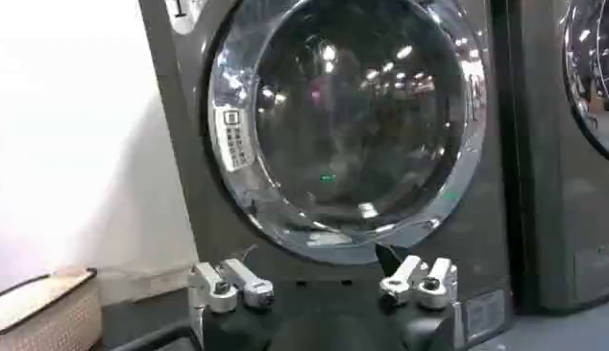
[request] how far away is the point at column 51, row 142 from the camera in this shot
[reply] 1.093 metres
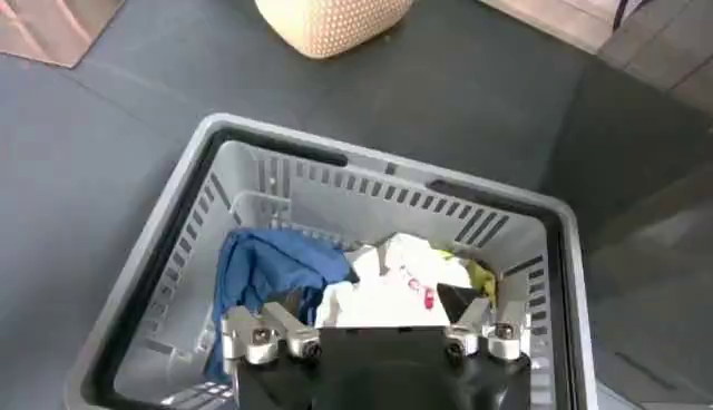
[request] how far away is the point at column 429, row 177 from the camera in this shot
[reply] 0.403 metres
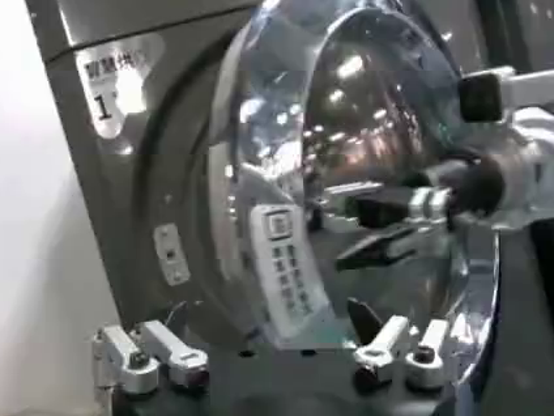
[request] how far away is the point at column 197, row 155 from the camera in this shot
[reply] 0.602 metres
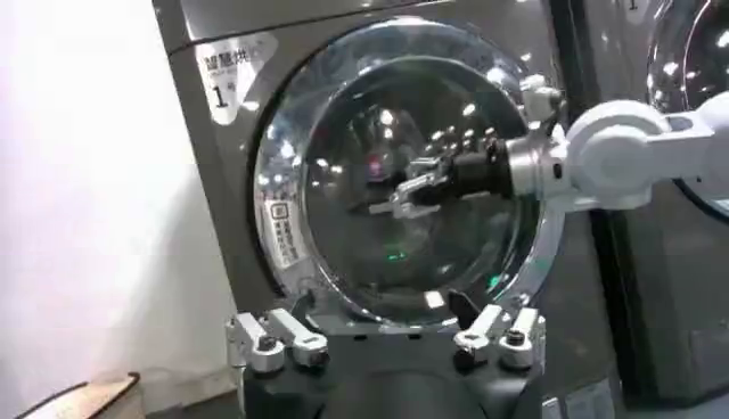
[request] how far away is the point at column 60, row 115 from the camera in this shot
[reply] 1.138 metres
